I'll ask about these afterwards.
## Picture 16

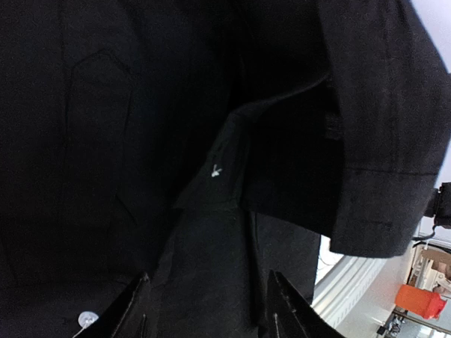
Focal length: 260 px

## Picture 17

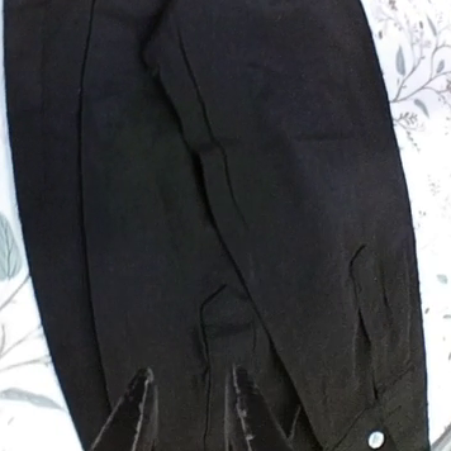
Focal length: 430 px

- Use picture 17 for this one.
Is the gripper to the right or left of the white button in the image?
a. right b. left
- b
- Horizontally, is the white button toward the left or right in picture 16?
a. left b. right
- a
